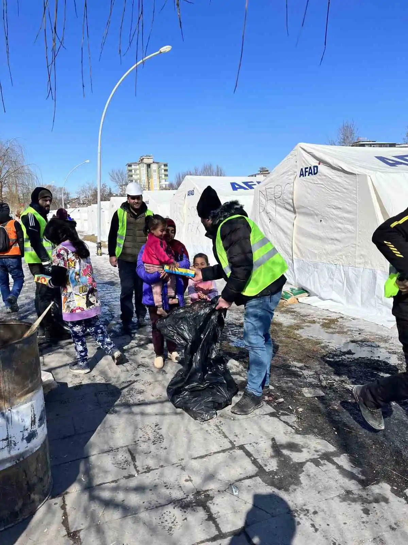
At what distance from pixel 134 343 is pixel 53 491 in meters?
2.89

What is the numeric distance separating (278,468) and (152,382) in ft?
5.73

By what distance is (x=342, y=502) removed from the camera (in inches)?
88.5

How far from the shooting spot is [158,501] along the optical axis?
89.4 inches

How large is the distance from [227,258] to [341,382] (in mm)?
1931

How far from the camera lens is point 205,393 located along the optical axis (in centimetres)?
334

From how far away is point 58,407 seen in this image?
11.3 feet

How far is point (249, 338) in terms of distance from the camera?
3.29 m

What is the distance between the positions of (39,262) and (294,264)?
5303 millimetres

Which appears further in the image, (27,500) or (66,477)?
(66,477)

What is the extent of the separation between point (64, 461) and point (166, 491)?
799mm

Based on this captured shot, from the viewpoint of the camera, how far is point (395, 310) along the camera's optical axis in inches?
108

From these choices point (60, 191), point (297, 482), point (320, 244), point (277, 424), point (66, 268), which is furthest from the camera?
point (60, 191)

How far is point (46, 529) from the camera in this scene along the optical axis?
2.09m

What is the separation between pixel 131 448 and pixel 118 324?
3.50 m

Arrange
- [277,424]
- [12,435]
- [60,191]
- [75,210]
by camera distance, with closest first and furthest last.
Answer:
[12,435], [277,424], [75,210], [60,191]

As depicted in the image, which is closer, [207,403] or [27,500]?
[27,500]

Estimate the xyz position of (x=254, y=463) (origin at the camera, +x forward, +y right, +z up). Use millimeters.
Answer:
(2619, 339, -1290)

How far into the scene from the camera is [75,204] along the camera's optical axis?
69062 millimetres

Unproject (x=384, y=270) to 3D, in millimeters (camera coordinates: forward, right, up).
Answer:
(6457, 2999, 31)

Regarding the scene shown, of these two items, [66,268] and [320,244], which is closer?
[66,268]

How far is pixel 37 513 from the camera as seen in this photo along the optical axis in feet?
7.20

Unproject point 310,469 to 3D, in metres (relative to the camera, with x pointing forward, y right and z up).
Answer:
(2.54, 0.70, -1.29)
